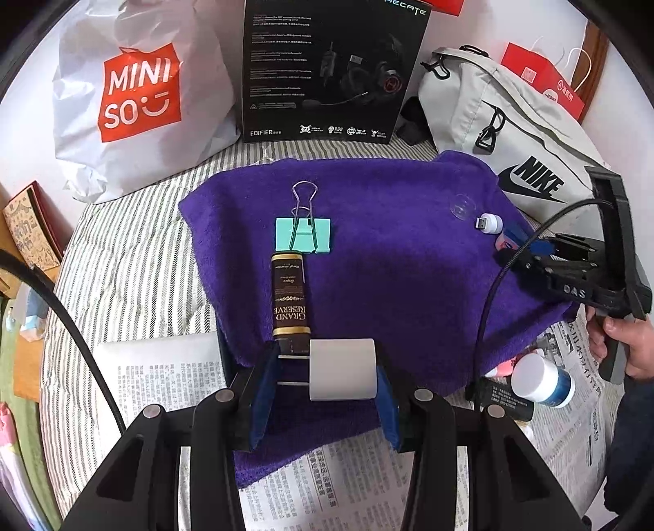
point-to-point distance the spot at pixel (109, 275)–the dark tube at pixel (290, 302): 17 cm
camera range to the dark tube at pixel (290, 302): 16 cm
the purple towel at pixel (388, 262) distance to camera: 20 cm
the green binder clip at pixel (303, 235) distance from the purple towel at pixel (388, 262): 7 cm
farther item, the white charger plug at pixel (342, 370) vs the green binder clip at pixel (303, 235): the green binder clip
